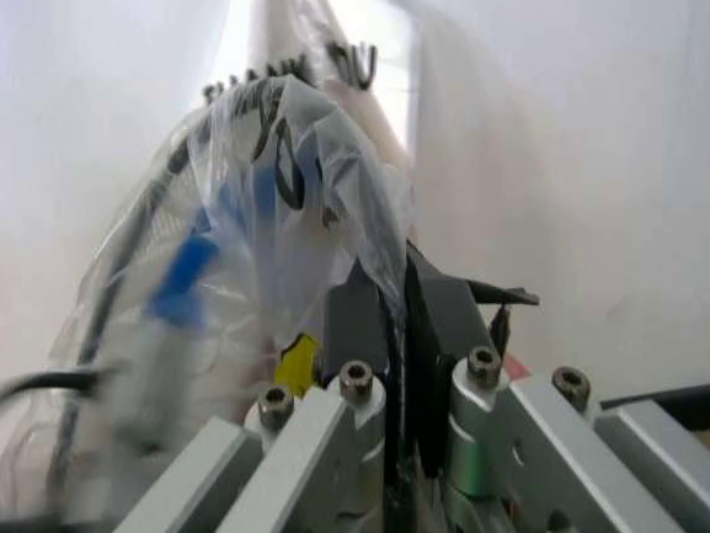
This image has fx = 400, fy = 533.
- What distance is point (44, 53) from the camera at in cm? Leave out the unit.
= 44.3
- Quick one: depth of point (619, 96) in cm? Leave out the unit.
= 42.2
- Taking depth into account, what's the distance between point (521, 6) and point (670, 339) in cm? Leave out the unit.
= 36.2
